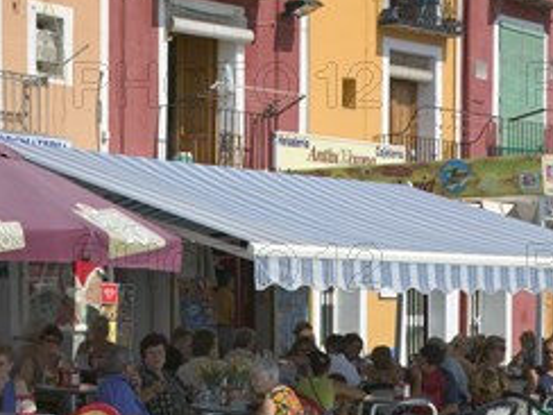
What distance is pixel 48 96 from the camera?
2118 centimetres

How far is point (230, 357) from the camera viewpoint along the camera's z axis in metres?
16.5

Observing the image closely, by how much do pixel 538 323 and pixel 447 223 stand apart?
1.97 metres

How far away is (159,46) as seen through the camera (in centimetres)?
2271

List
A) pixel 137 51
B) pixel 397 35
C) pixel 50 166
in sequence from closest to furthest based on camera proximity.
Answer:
pixel 50 166
pixel 137 51
pixel 397 35

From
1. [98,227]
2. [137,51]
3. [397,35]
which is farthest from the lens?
[397,35]

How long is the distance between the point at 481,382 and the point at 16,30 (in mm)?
6677

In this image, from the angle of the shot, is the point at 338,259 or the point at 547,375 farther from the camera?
the point at 547,375

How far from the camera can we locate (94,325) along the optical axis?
17.7 metres

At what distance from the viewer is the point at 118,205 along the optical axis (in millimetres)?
15857

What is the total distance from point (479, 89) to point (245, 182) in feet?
33.0

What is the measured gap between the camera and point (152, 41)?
2265 cm

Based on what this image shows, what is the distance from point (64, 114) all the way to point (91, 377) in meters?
5.43

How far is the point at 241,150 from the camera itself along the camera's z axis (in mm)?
23776

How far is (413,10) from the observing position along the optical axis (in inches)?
1046

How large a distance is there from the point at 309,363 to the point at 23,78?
5.82 meters

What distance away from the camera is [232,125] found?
2378 cm

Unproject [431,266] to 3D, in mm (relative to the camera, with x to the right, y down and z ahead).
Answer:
(1352, 513, 16560)

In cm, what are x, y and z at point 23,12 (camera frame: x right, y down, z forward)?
(-280, -216, 2100)

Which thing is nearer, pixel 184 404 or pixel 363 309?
pixel 184 404

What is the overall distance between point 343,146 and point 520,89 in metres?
4.87

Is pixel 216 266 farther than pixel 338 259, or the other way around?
pixel 216 266

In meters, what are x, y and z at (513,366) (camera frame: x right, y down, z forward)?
(2.48, 1.66, 19.92)
